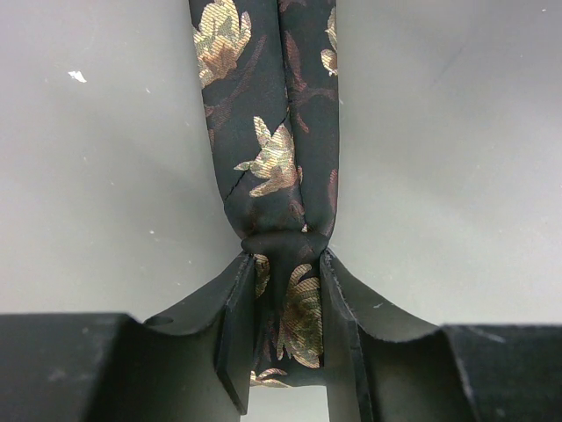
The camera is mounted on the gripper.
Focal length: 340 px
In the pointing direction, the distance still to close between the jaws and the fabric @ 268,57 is 39 mm.
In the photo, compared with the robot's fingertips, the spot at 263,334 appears lower.
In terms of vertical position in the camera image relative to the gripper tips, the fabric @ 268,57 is further up.
